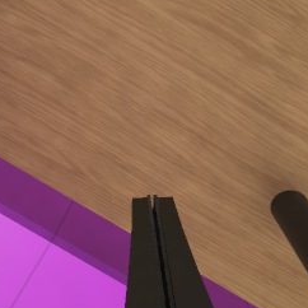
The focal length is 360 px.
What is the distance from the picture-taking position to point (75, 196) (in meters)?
0.94

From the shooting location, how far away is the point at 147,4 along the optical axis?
2.562 ft

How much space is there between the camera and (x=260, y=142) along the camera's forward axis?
88.1cm

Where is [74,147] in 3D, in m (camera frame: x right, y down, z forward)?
(-0.206, -0.019, 0.892)

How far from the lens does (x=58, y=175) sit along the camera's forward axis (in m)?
0.92

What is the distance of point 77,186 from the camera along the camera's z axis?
0.93m

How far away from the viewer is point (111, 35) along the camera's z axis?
2.634 ft

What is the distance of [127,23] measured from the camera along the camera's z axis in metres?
0.79

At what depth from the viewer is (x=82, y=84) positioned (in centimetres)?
84.1

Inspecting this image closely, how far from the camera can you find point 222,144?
88.3cm
